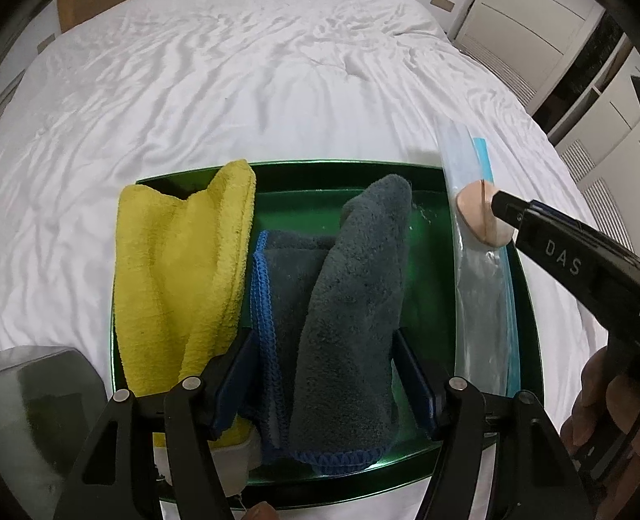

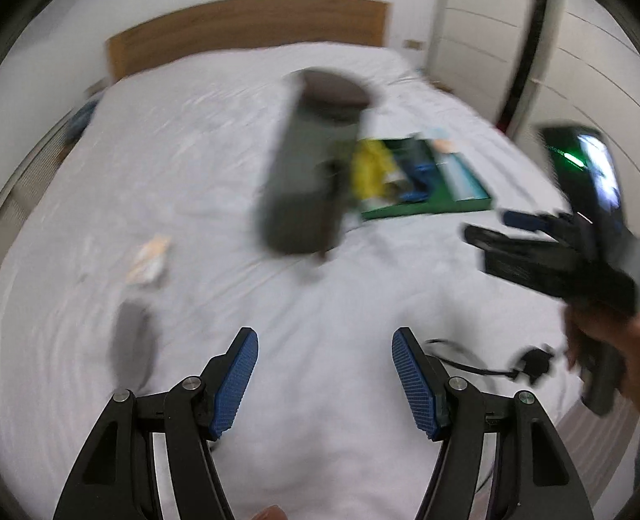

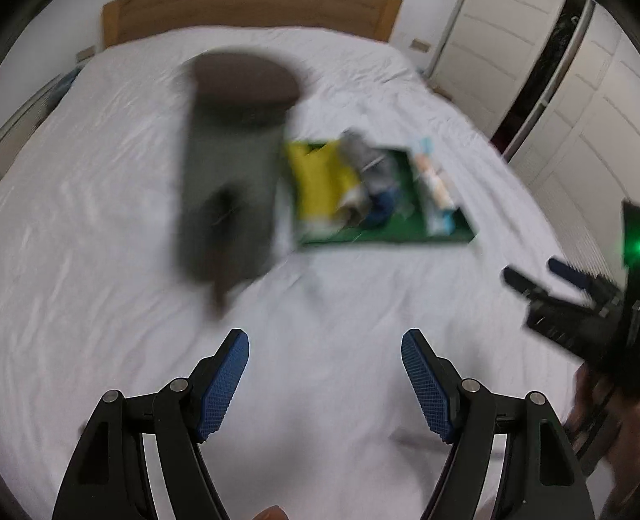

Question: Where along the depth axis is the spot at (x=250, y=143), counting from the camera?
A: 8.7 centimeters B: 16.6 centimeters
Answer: B

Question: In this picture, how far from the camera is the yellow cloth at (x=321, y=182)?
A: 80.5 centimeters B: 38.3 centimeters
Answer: B

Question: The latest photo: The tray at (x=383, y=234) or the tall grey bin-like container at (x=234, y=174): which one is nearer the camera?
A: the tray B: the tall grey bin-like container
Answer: B

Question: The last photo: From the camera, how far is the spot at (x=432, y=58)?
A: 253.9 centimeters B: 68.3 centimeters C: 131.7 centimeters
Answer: C

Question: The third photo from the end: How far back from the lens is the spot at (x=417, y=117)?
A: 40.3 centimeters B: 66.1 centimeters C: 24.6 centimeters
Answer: C

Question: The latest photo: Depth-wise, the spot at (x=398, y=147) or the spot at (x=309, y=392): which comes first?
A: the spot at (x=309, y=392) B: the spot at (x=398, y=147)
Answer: A

